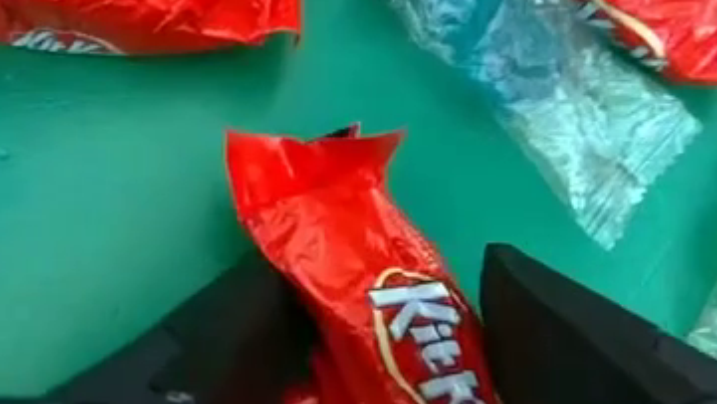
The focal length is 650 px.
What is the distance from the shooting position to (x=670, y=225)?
131mm

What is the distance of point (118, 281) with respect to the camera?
0.101 meters

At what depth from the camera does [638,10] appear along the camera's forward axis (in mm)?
130

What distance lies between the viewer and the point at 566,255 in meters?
0.124

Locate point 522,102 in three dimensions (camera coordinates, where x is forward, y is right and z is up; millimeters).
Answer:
(124, 31, 19)

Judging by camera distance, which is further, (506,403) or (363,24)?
(363,24)

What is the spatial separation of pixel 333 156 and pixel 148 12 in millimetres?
36

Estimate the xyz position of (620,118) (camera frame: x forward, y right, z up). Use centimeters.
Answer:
(13.2, 5.2, 1.7)

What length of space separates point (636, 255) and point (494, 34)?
50 mm

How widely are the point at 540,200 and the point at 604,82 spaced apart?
29mm

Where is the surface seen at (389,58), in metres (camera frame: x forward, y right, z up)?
(0.123, 0.006, 0.028)

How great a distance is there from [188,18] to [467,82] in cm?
5.5

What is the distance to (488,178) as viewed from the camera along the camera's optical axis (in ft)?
0.404

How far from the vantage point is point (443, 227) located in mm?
118

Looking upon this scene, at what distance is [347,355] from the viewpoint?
8.9 cm

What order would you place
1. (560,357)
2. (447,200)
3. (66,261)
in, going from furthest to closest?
(447,200) > (66,261) > (560,357)

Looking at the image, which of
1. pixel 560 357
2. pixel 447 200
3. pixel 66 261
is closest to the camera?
pixel 560 357

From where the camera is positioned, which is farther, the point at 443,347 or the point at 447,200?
the point at 447,200

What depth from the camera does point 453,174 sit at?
0.398 feet

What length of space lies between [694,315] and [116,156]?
11.0 cm

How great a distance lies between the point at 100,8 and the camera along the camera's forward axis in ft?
0.306

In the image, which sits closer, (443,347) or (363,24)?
(443,347)

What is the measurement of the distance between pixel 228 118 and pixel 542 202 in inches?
2.40
